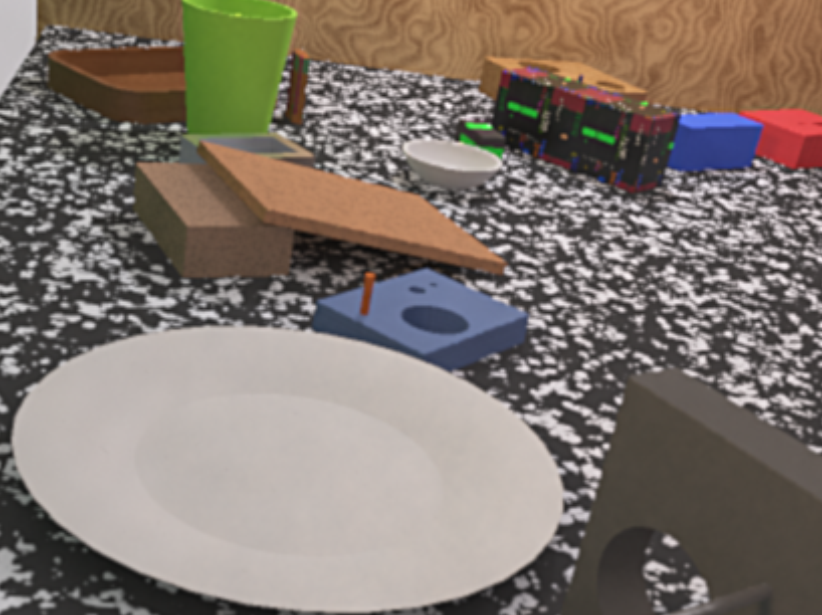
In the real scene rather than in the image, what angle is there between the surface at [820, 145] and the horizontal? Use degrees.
89
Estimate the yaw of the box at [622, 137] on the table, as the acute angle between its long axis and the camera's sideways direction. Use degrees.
40
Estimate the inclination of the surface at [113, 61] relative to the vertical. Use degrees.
1
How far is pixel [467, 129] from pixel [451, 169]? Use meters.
0.148
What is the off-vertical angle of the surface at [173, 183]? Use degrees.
90
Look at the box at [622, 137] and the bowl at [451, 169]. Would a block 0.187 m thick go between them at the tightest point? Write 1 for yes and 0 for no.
0
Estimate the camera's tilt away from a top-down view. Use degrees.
68
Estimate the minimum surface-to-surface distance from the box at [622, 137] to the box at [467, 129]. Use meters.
0.016
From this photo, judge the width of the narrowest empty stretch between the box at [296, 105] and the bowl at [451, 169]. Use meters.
0.120
